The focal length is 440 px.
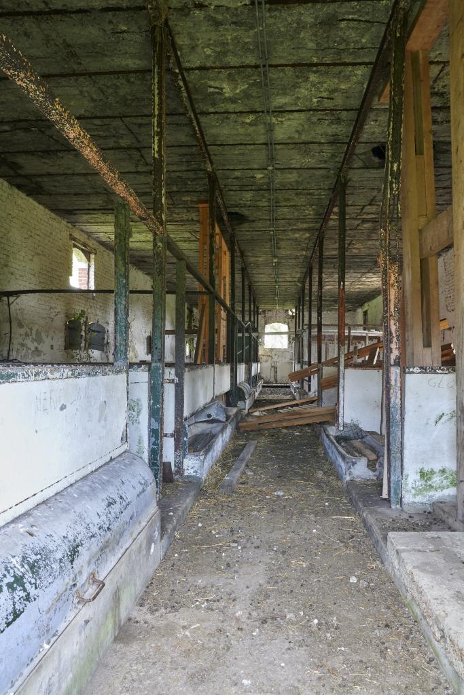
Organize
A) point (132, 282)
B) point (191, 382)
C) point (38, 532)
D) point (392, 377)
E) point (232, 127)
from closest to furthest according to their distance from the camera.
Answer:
point (38, 532) → point (392, 377) → point (191, 382) → point (232, 127) → point (132, 282)

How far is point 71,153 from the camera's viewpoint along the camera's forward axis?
22.0 feet

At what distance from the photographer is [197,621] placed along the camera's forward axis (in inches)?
83.0

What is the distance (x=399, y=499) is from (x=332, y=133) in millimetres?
4813

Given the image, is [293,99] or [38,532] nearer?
[38,532]

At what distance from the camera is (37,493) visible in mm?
1582

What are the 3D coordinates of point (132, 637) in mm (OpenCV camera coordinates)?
(-438, 1284, 1962)

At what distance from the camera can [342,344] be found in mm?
6219

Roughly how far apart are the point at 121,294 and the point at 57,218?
316 inches

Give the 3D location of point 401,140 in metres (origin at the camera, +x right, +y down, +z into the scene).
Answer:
(1.29, -1.58, 3.38)

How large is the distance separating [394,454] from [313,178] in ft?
17.9

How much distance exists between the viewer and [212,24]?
4.02 meters

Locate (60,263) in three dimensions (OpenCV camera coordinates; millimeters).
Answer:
(-3666, -1790, 9469)

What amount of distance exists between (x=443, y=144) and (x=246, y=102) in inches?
121

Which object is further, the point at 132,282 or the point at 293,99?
the point at 132,282

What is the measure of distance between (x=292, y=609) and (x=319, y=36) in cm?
471

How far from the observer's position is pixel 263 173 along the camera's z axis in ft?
23.8

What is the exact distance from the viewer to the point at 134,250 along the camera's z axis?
12.6m

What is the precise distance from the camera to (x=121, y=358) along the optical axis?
261 cm

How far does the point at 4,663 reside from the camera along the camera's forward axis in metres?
1.11

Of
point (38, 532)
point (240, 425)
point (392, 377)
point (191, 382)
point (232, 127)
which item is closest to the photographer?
point (38, 532)

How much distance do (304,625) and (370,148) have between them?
6200 millimetres
